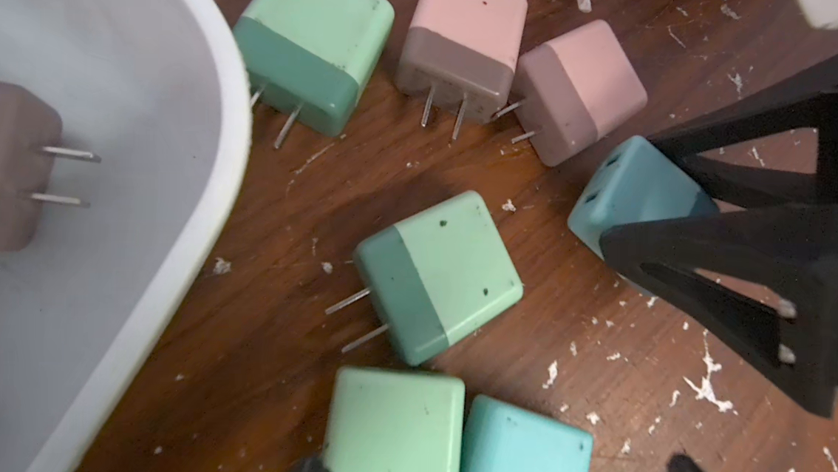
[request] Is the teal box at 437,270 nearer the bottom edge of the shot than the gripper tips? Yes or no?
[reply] no
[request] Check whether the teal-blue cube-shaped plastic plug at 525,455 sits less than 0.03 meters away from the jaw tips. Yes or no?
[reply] no
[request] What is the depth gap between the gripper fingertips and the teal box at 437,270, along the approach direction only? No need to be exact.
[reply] 0.07 meters
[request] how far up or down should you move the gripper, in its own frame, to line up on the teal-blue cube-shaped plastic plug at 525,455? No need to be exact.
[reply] 0.06 meters down
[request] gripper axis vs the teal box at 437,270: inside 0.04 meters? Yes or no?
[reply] yes
